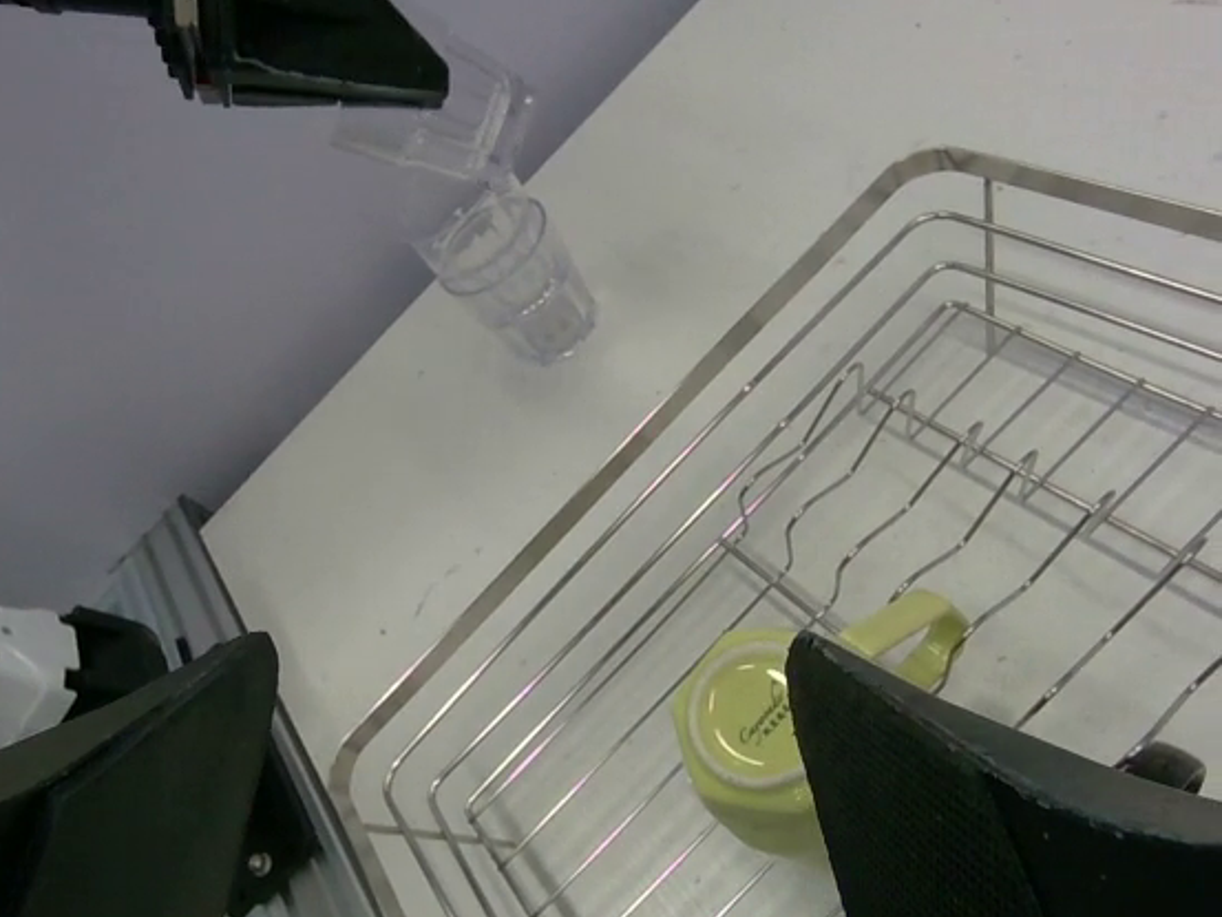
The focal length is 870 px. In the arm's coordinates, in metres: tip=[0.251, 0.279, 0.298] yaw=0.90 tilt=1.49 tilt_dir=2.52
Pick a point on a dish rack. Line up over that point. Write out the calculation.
Dish rack: pixel (964, 407)
Where the gripper would land: (887, 907)
Error right in the image ~ 0.089 m
Error up in the image ~ 0.228 m
Image right, in the arm's axes = (cos(yaw), sin(yaw)) = (cos(0.90), sin(0.90)) = (0.622, 0.783)
Image up, in the arm's axes = (-sin(yaw), cos(yaw)) = (-0.783, 0.622)
Move = error right * image right + error up * image up = 0.089 * (0.622, 0.783) + 0.228 * (-0.783, 0.622) = (-0.123, 0.212) m
Goal = tip + move = (0.251, 0.279) + (-0.123, 0.212) = (0.128, 0.491) m
Length of the move = sqrt((-0.123)**2 + 0.212**2) = 0.245 m
Already lined up (within 0.02 m)? 0.245 >= 0.02, so no
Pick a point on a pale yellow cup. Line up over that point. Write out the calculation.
Pale yellow cup: pixel (743, 761)
Where the gripper would land: (887, 907)
Error right in the image ~ -0.010 m
Error up in the image ~ 0.023 m
Image right, in the arm's axes = (cos(yaw), sin(yaw)) = (cos(0.90), sin(0.90)) = (0.622, 0.783)
Image up, in the arm's axes = (-sin(yaw), cos(yaw)) = (-0.783, 0.622)
Move = error right * image right + error up * image up = -0.010 * (0.622, 0.783) + 0.023 * (-0.783, 0.622) = (-0.024, 0.006) m
Goal = tip + move = (0.251, 0.279) + (-0.024, 0.006) = (0.227, 0.285) m
Length of the move = sqrt((-0.024)**2 + 0.006**2) = 0.025 m
Already lined up (within 0.02 m)? 0.025 >= 0.02, so no
